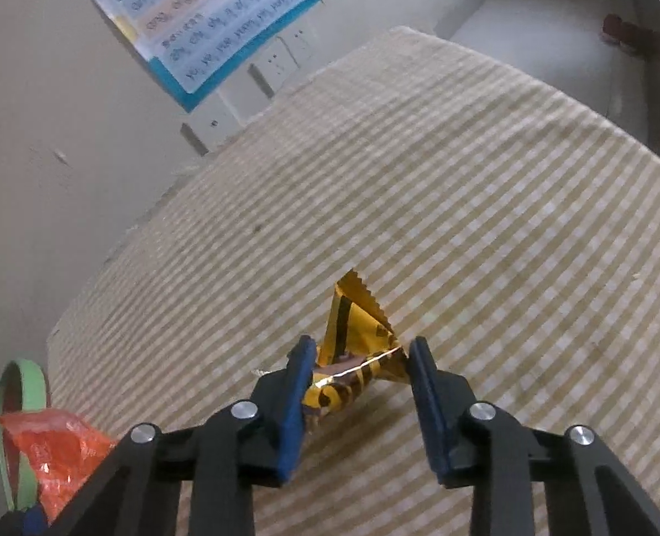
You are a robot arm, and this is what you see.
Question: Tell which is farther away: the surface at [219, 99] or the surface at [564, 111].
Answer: surface at [219, 99]

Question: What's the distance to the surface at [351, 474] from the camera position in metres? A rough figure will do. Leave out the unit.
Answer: 0.13

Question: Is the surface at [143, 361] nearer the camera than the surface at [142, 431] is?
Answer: Nope

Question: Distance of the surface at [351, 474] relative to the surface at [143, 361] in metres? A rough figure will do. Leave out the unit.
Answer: 0.17

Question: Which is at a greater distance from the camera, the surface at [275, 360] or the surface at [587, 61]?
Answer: surface at [587, 61]

